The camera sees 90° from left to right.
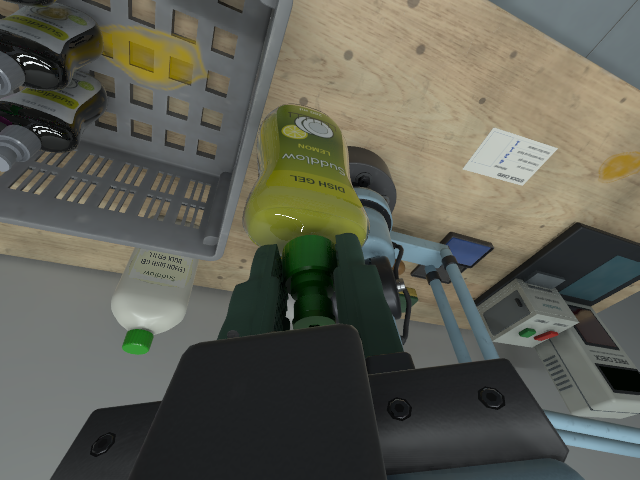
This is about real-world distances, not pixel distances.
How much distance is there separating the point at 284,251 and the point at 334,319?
0.042 metres

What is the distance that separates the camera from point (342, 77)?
40.7cm

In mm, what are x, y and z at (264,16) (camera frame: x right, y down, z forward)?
(-60, -242, 345)

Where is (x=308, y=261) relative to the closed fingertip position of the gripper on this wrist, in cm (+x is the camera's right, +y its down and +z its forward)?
(0.0, -0.2, -1.8)

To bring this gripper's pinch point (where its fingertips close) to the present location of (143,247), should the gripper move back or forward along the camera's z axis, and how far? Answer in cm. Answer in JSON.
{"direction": "forward", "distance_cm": 21.0}

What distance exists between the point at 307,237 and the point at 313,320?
0.039 metres

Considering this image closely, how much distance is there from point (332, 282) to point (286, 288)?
0.071 ft

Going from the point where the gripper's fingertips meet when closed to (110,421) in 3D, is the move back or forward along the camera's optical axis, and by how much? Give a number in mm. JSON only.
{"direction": "back", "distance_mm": 88}

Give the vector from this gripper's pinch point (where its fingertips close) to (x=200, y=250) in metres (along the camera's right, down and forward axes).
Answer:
(-0.141, 0.001, 0.229)

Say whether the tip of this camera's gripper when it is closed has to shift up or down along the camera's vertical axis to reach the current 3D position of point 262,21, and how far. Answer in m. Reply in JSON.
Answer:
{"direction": "up", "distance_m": 0.251}

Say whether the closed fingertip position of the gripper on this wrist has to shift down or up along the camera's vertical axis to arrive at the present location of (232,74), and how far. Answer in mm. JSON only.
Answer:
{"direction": "up", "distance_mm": 212}

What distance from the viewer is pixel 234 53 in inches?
14.95

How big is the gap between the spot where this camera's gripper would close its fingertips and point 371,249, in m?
0.243

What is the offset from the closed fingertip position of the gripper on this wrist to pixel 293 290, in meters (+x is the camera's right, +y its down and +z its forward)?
(-0.007, 0.011, -0.017)

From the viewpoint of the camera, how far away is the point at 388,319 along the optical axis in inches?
3.81

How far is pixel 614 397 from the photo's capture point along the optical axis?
0.628 meters

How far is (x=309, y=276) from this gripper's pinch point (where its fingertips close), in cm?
2.0

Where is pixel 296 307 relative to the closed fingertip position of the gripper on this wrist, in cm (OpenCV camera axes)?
(-0.5, 1.7, -2.5)

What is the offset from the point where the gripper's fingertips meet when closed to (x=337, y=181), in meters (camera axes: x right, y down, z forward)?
(0.014, -0.044, 0.019)

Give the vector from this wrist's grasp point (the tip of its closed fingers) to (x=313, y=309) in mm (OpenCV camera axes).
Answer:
(2, 17, -29)
